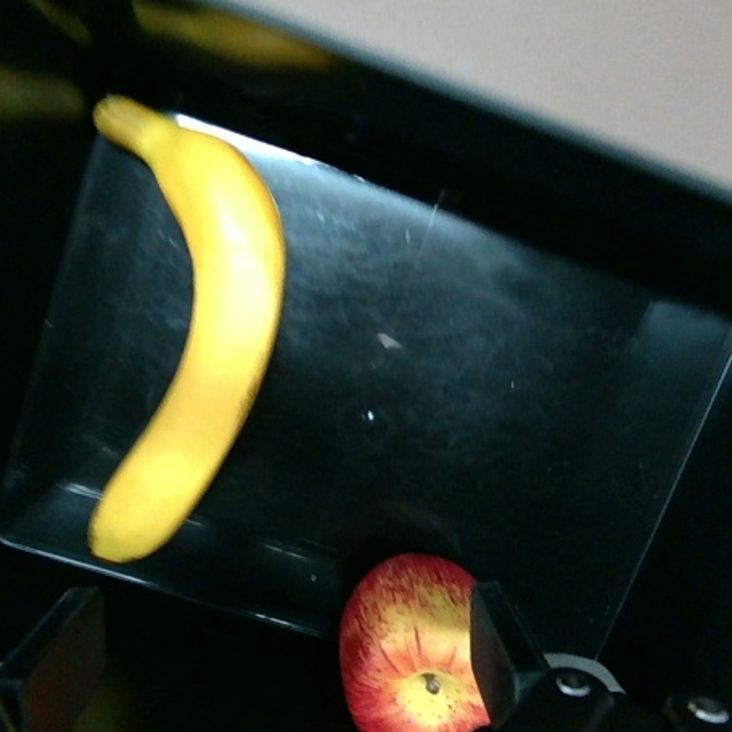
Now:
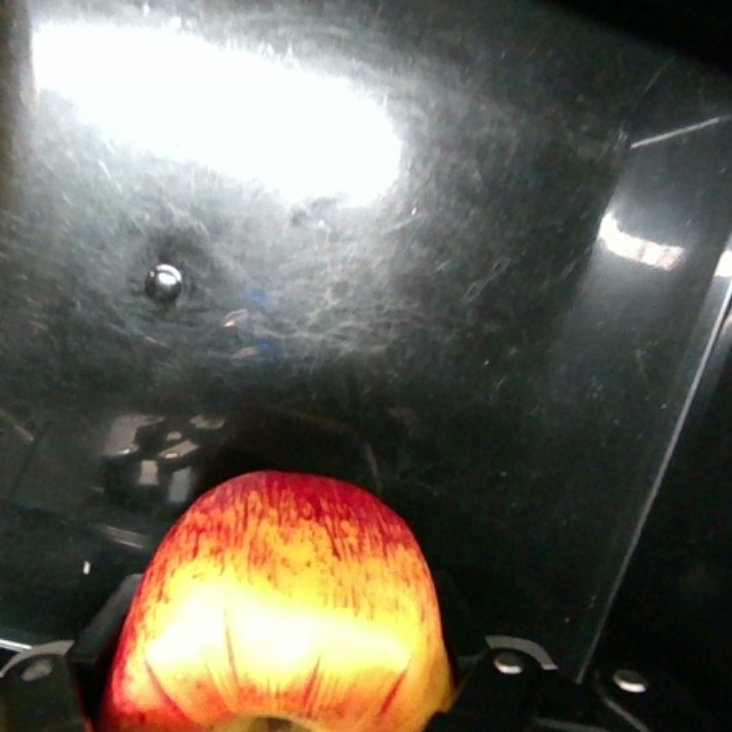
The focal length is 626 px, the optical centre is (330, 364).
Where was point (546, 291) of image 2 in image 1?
[587, 429]
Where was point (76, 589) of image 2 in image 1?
[307, 590]
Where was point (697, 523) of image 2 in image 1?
[670, 568]
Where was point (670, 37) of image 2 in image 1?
[666, 288]
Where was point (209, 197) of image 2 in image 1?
[399, 375]
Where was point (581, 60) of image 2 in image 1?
[614, 301]
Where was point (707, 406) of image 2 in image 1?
[681, 498]
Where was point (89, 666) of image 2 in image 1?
on the gripper
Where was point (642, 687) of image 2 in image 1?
on the gripper
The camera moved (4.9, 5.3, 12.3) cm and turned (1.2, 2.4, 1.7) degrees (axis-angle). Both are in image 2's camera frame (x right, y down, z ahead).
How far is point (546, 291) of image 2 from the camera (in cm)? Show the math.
Match in image 1: (587, 429)
Lens distortion: small
Without the rotation = (587, 429) rotated by (-1.2, -2.4, -1.7) degrees = (559, 434)
Parallax in y = 434 - 291 = 143 px
Pixels from centre = 434 - 364 = 70 px
Depth = (focal length · move down - pixels from centre · move ahead) / parallax = (626 · 5.3 - 70 · 12.3) / 143 = (3317.8 - 861) / 143 = 2456.8 / 143 = 17.2 cm
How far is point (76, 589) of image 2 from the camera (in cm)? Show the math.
Match in image 1: (307, 590)
Lens distortion: small
Without the rotation = (307, 590) rotated by (-1.2, -2.4, -1.7) degrees = (287, 606)
Parallax in x = 287 - 76 = 211 px
Pixels from centre = 287 - 330 = -43 px
Depth = (focal length · move right - pixels from centre · move ahead) / parallax = (626 · 4.9 - (-43) · 12.3) / 211 = (3067.4 - (-528.9)) / 211 = 3596.3 / 211 = 17.0 cm
